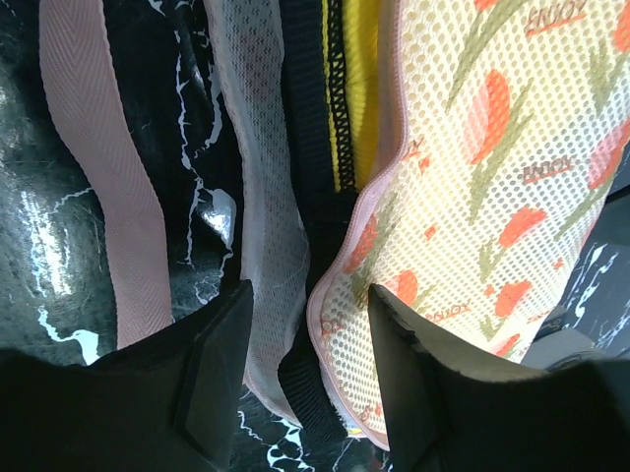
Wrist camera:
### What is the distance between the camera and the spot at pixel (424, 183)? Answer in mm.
It's roughly 132 mm from the lens.

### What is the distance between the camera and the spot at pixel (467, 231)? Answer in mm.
It's roughly 150 mm from the lens.

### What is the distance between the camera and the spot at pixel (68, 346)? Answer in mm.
It's roughly 142 mm from the lens.

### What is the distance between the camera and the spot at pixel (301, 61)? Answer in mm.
It's roughly 109 mm from the lens.

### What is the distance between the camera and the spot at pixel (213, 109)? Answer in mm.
It's roughly 126 mm from the lens.

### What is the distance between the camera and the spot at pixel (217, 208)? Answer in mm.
It's roughly 144 mm from the lens.

